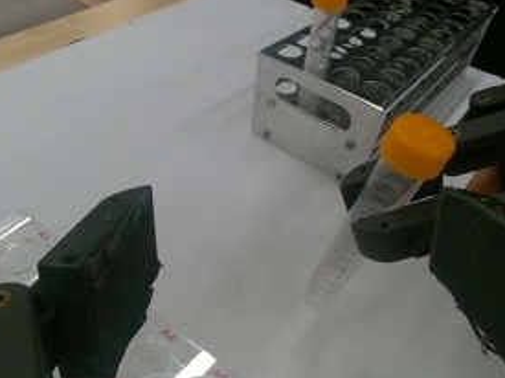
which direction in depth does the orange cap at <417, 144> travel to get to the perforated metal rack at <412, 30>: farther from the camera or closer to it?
Farther.
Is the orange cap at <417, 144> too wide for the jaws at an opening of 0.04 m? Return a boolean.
False
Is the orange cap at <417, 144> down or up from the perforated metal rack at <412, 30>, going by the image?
Down.
